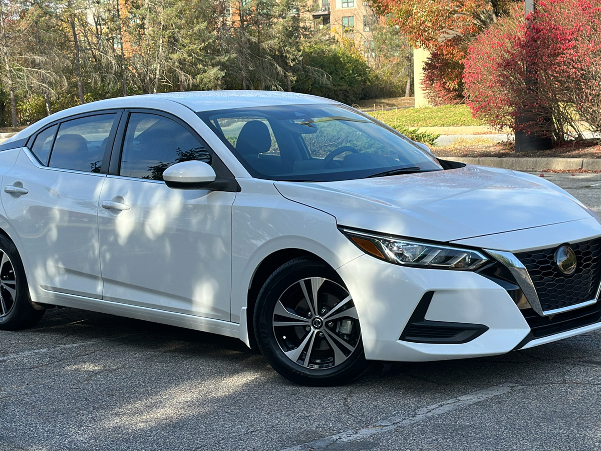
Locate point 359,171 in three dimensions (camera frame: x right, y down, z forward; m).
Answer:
(0.35, -0.32, 5.13)

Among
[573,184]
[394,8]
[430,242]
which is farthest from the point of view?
[394,8]

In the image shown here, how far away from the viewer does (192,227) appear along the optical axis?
16.6ft

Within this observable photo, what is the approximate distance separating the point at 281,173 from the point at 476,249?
1328 millimetres

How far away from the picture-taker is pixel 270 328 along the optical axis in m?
4.72

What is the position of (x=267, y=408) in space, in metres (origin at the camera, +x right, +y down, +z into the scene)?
(-0.17, 0.93, 4.37)

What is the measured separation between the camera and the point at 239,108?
552cm

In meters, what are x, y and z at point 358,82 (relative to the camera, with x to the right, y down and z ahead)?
(4.75, -11.62, 70.11)

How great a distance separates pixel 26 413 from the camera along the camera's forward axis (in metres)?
4.47

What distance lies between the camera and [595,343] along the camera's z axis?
5233mm

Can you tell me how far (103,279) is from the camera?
5.60 meters

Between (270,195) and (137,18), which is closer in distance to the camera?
(270,195)

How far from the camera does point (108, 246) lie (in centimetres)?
551

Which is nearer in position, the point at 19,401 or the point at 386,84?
the point at 19,401

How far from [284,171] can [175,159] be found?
776 millimetres

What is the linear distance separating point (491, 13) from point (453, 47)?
4.58m

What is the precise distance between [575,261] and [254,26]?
59903mm

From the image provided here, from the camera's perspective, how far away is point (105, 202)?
551 cm

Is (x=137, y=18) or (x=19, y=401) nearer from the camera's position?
(x=19, y=401)

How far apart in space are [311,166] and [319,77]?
198ft

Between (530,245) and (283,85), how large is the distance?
60.3 m

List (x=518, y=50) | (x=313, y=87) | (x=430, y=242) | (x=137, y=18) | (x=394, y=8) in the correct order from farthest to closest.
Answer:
(x=313, y=87), (x=137, y=18), (x=394, y=8), (x=518, y=50), (x=430, y=242)

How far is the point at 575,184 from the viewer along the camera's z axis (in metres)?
14.0
